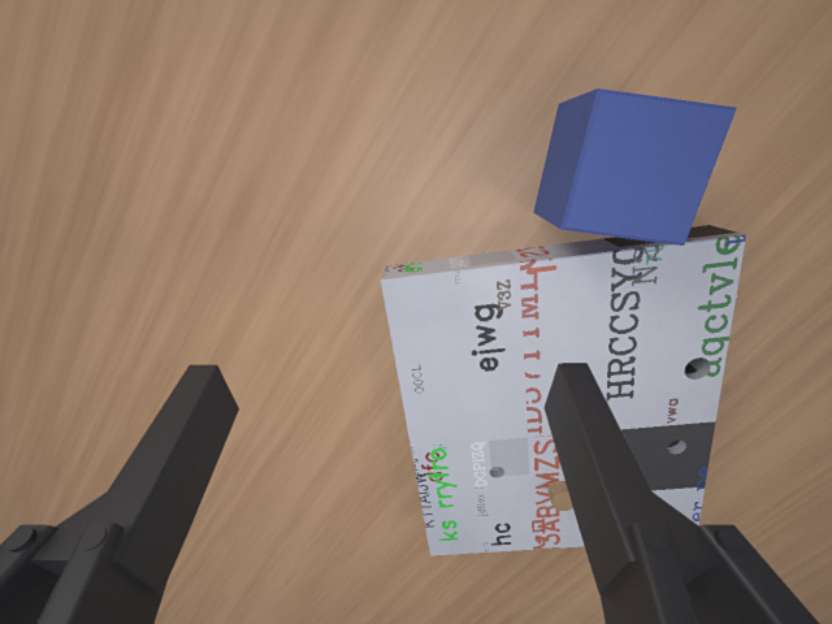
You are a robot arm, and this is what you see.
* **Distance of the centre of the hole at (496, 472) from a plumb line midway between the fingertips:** 84 mm
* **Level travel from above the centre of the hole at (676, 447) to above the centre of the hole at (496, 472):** 81 mm
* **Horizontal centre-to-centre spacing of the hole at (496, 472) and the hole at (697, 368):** 97 mm
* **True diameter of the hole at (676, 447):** 8 mm
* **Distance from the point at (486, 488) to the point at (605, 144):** 155 mm
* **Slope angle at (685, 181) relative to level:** 0 deg
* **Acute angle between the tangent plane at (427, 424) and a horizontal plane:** 0 deg
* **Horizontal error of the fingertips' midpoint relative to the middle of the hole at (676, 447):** 135 mm
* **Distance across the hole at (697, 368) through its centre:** 10 mm
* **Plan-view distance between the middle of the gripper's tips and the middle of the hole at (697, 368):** 123 mm
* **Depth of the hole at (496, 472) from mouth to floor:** 5 mm
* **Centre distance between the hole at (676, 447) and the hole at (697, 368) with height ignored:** 40 mm
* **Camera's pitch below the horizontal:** 68 deg
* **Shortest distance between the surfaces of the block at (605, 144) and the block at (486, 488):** 4 mm
